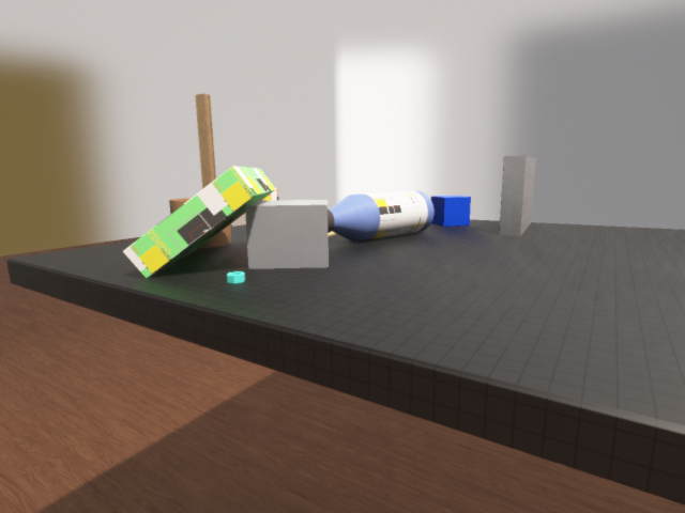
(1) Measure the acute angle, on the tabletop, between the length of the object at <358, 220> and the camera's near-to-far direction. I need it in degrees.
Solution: 49
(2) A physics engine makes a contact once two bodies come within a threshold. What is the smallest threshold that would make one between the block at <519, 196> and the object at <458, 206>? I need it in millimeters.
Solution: 62
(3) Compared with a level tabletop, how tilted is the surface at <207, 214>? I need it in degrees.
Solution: 90
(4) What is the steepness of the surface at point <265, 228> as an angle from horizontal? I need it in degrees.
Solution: 90
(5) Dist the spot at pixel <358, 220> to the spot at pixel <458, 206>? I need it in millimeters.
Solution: 250
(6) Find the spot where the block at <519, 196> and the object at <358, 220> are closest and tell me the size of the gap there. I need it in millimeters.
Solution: 91
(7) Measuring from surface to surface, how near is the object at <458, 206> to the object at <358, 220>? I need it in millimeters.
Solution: 80
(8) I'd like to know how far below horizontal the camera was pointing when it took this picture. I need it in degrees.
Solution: 11
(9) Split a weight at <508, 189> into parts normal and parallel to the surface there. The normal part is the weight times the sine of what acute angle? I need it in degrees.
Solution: 0
